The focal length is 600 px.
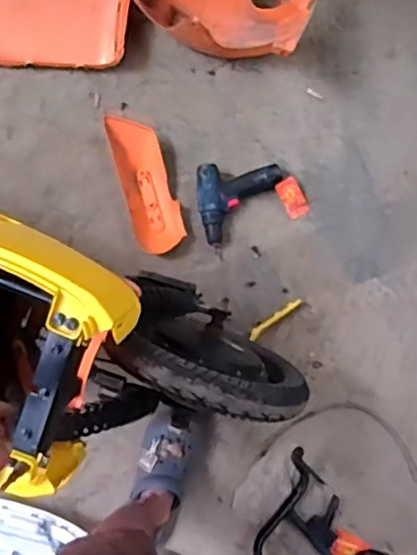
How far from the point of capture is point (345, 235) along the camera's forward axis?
51.80 inches

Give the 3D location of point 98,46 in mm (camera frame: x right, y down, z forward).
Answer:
(-259, -546, 1384)

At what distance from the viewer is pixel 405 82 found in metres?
1.390

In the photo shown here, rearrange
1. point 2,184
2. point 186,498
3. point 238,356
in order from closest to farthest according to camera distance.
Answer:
point 238,356 < point 186,498 < point 2,184

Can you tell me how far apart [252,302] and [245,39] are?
0.635 metres

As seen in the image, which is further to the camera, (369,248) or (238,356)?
(369,248)

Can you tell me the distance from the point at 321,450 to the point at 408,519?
0.201 meters

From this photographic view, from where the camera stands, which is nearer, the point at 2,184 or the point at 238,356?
the point at 238,356

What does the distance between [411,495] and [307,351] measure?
334 mm

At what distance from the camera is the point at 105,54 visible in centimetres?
135.1

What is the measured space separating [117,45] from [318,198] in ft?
1.902

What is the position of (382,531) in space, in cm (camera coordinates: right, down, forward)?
(33.1, 48.5, 117.7)

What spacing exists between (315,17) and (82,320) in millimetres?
1085

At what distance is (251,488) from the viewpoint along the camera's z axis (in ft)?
3.892

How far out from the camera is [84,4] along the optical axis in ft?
4.464

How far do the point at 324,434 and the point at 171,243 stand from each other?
1.646 feet

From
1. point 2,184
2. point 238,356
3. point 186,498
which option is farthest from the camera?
point 2,184

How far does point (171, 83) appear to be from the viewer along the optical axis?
139.4 centimetres

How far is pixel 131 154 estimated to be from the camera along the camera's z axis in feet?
4.299

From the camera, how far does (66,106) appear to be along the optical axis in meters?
1.359

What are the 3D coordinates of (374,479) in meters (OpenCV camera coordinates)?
(0.325, 0.396, 1.202)

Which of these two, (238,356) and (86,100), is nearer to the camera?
(238,356)

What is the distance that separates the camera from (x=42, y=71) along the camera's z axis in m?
1.388
